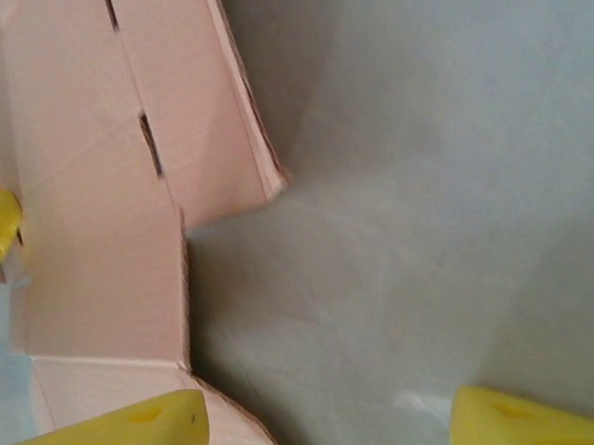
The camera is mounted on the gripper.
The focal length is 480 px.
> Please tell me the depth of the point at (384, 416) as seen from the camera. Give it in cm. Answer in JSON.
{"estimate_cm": 10.4}
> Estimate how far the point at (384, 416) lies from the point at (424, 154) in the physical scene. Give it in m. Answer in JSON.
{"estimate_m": 0.059}
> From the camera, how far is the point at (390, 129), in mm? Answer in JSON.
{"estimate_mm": 91}
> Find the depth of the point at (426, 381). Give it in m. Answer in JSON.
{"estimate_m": 0.095}
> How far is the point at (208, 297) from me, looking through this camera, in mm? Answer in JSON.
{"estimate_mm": 144}
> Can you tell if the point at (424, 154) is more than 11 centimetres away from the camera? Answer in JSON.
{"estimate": false}
